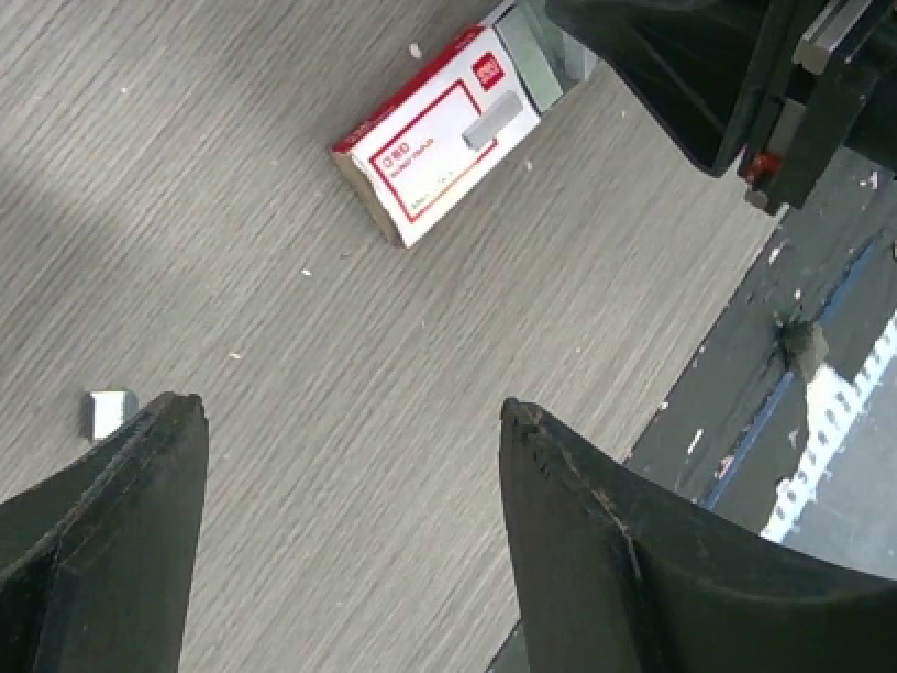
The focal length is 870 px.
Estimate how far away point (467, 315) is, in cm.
31.2
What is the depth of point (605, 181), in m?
0.333
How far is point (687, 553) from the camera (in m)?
0.080
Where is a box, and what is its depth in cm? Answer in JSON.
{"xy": [427, 146], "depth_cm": 27.4}
